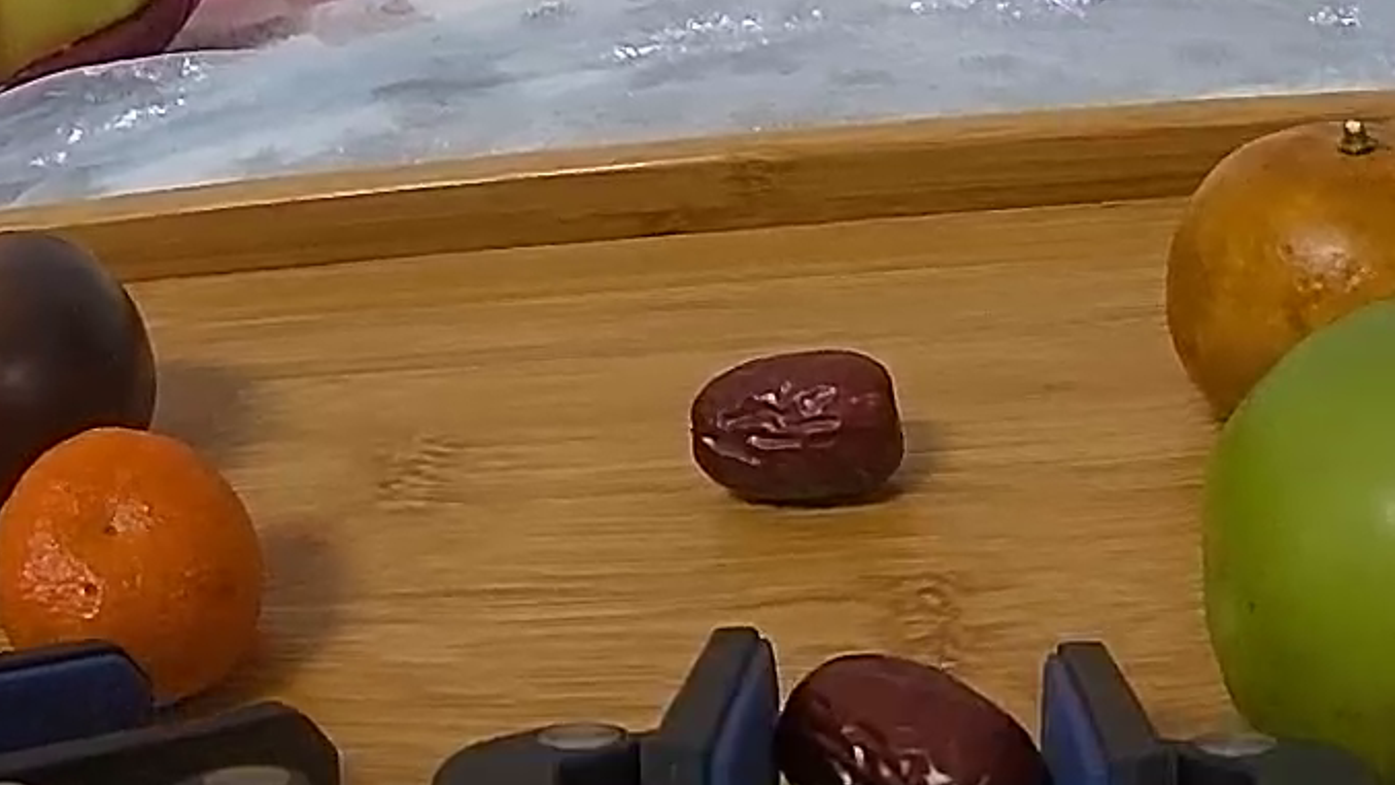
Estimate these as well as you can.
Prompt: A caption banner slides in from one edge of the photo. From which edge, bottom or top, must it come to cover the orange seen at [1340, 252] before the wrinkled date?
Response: top

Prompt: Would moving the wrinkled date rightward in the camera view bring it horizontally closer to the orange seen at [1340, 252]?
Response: yes

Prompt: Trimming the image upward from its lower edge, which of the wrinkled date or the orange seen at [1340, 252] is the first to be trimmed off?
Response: the wrinkled date

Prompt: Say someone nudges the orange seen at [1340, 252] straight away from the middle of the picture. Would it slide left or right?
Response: right

